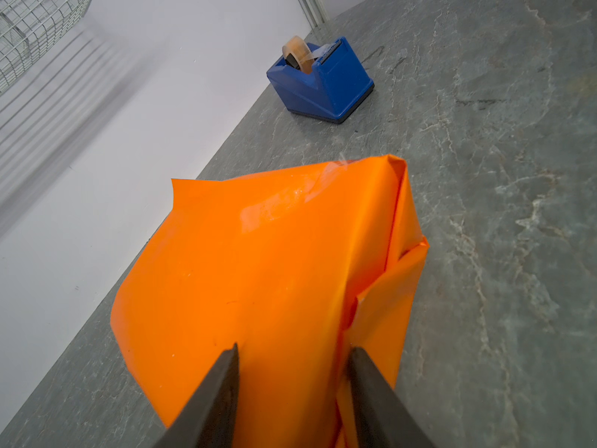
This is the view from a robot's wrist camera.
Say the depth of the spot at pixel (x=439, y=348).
13.4 centimetres
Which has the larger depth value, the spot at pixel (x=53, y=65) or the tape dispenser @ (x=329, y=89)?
the spot at pixel (x=53, y=65)
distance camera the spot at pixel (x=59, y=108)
38.8 centimetres
